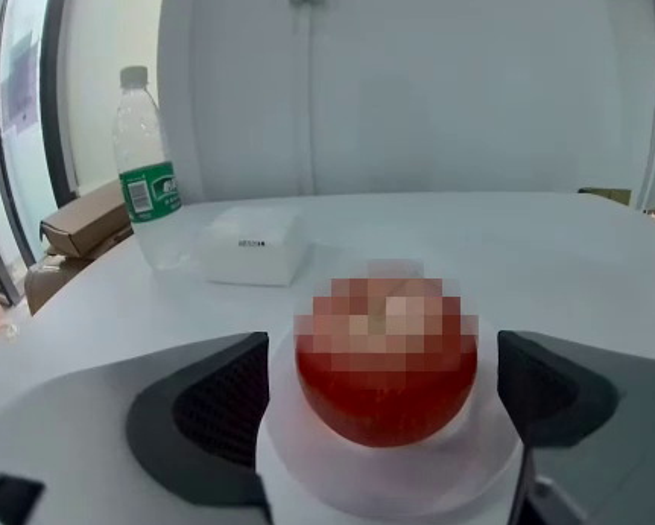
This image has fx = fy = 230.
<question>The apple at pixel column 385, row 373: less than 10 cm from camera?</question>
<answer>Yes.</answer>
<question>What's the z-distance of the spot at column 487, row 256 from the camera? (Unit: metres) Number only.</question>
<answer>0.235</answer>
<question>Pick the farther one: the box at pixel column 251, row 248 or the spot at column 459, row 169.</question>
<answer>spot at column 459, row 169</answer>
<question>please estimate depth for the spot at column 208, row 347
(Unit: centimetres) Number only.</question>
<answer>9.2</answer>
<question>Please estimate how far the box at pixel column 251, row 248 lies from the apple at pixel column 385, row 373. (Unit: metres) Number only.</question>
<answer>0.168</answer>
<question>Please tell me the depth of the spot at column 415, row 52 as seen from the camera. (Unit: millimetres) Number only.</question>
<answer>384</answer>
